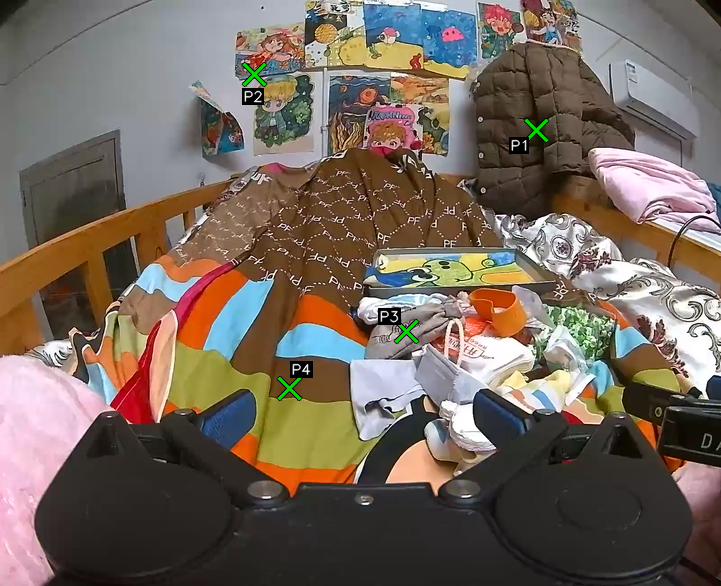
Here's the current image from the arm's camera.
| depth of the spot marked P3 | 44.2 cm |
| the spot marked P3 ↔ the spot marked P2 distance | 138.1 cm |
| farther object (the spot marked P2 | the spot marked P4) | the spot marked P2 |
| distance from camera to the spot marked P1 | 90.6 cm |
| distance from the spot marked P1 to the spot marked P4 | 109.6 cm |
